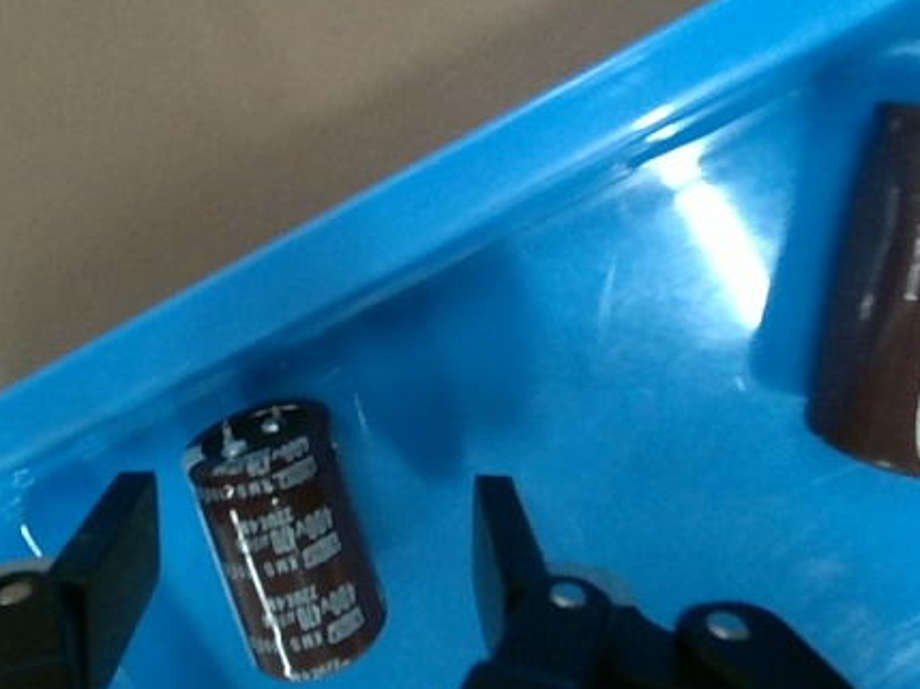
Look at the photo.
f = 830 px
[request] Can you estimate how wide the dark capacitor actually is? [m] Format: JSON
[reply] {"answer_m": 0.027}
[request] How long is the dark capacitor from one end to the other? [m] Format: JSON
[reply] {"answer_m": 0.052}
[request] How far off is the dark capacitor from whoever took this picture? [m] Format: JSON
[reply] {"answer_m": 0.153}
